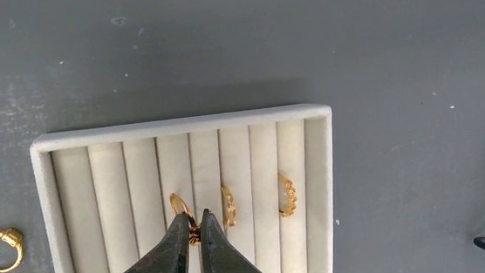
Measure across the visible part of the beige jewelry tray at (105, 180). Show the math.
True span ≈ 14.1 cm
Edge pixels: (40, 201), (331, 198)
Span in the image = √((331 - 40)² + (201 - 198)²) = 291 px
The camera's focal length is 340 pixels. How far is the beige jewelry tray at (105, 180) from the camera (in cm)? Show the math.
Distance from the camera = focal length · true span / span in the image = 340 · 14.1 / 291 = 16.5 cm
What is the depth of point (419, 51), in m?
0.203
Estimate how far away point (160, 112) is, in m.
0.168
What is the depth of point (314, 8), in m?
0.179
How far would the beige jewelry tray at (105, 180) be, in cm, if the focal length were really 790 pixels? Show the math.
Distance from the camera = focal length · true span / span in the image = 790 · 14.1 / 291 = 38.3 cm
